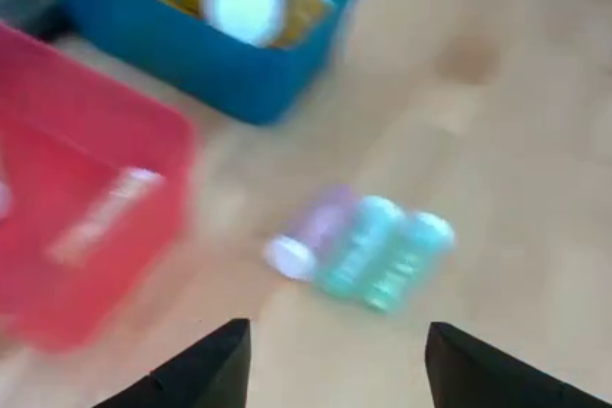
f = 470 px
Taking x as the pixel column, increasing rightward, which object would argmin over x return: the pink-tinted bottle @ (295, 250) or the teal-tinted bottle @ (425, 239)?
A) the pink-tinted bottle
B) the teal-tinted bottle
A
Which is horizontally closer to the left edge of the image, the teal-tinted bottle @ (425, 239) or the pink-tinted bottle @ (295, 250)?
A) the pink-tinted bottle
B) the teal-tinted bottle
A
